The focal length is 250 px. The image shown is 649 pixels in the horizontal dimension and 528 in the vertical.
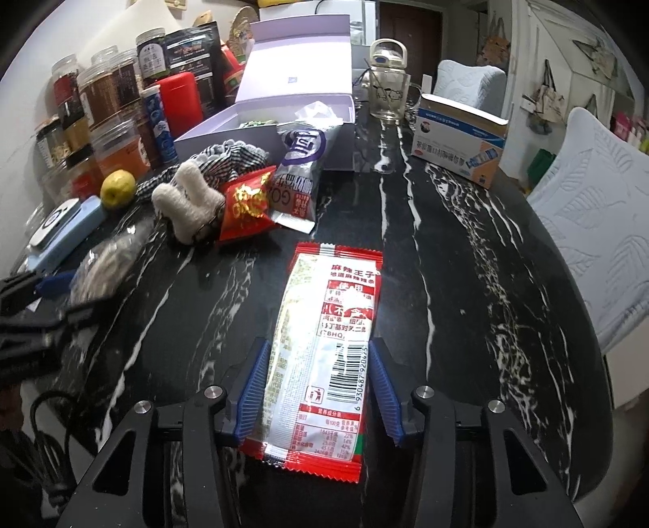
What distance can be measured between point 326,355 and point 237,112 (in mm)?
476

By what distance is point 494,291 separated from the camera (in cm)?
14.9

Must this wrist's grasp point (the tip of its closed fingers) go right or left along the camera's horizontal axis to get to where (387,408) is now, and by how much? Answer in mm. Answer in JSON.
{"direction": "right", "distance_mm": 23}

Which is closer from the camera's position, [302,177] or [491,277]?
[491,277]

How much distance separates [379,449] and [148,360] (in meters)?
0.142

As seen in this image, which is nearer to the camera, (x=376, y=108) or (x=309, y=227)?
(x=309, y=227)

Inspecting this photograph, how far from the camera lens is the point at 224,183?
0.187m

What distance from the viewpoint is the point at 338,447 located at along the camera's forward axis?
0.293 feet

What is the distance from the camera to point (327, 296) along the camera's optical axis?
0.138 metres

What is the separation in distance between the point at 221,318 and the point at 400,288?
0.115 m

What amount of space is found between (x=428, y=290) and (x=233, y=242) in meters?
0.149

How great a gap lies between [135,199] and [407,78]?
525 mm

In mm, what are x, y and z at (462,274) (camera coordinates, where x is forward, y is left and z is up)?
(160, -103, 2)

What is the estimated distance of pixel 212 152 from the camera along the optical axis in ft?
0.629

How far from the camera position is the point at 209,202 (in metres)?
0.175

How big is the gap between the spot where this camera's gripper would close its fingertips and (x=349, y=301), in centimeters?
2.8

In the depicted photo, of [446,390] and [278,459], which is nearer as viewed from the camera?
[278,459]

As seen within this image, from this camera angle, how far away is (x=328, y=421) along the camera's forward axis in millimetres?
95

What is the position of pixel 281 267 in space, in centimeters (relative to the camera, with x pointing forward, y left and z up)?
(17.1, 2.6, 0.6)

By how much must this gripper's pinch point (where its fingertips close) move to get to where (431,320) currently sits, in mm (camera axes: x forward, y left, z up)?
(9, -66, 11)

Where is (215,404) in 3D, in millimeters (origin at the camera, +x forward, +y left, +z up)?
(67, 33, -41)

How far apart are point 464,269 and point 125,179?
38.3cm

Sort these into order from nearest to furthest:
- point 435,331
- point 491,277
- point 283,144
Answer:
point 435,331, point 491,277, point 283,144

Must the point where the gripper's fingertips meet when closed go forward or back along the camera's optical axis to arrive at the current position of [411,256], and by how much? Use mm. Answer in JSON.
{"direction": "forward", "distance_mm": 44}

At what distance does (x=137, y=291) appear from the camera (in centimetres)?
16.2

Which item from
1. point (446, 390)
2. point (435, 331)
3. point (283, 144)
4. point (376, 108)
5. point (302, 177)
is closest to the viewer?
point (446, 390)

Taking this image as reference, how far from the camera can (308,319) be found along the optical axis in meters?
0.129
